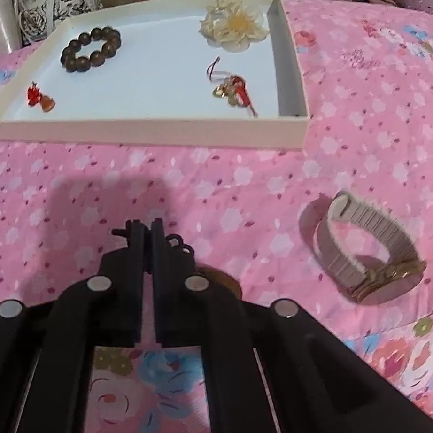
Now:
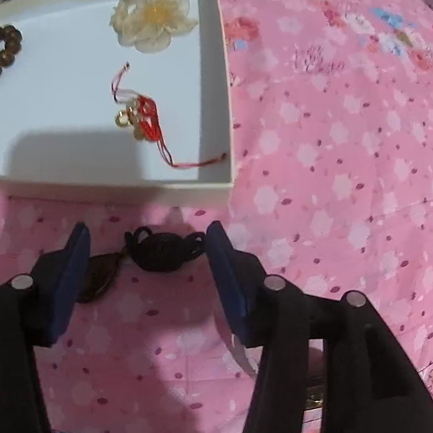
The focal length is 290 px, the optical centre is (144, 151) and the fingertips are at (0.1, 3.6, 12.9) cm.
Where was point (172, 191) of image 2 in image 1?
[266, 125]
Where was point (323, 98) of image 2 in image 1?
[365, 83]
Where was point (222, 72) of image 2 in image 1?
[293, 61]
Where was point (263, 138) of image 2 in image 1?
[324, 107]
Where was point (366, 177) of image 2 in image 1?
[401, 135]
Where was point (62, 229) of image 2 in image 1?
[171, 166]
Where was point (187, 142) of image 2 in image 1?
[269, 108]
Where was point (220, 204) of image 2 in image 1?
[298, 146]
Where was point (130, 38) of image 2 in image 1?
[218, 41]
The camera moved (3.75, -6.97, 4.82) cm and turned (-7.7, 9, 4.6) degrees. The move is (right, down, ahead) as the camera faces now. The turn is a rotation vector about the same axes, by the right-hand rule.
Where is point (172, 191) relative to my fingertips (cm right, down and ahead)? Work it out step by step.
Match in image 1: (266, 125)
Lens distortion: small
Corrected for the turn = (266, 125) rotated by (7.7, -9, -4.6) degrees = (214, 80)
Disparity in y = 80 - 191 = -111 px
Pixels from centre = 80 - 151 = -71 px
Depth = (focal length * move down - pixels from centre * move ahead) / disparity = (290 * (-6.97) - (-71) * 4.82) / (-111) = (-2021.3 - (-342.22)) / (-111) = -1679.08 / (-111) = 15.1 cm
Right of the camera = (x - centre x) * depth / focal length = (172 - 144) * 15.1 / 290 = 1.5 cm
Down from the camera = (y - centre y) * depth / focal length = (191 - 151) * 15.1 / 290 = 2.1 cm
From the fingertips = (right, down, depth) - fingertips = (1.5, 2.1, 15.1) - (0.1, 3.6, 12.9) = (1.4, -1.5, 2.2) cm
Between the fingers? no
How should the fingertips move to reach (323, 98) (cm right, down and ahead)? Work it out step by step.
Match in image 1: (365, 83)
Lens distortion: too large to triangulate
Estimated depth ~ 17.8 cm
Right of the camera ~ 12.9 cm
Down from the camera ~ -3.8 cm
From the fingertips = (right, down, depth) - fingertips = (12.9, -3.8, 17.8) - (0.1, 3.6, 12.9) = (12.8, -7.4, 4.9) cm
Between the fingers? no
